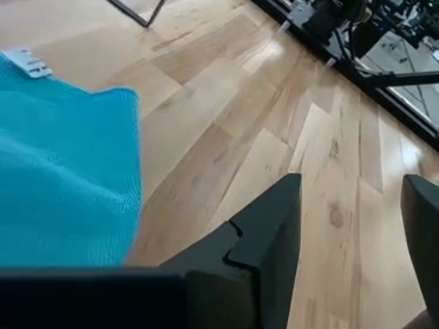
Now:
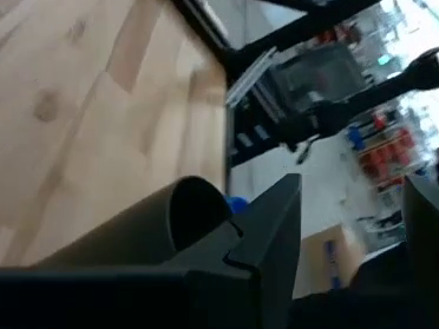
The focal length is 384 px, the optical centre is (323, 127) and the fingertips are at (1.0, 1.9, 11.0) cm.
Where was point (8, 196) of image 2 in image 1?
[335, 292]
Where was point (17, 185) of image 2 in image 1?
[337, 282]
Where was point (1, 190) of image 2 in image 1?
[330, 287]
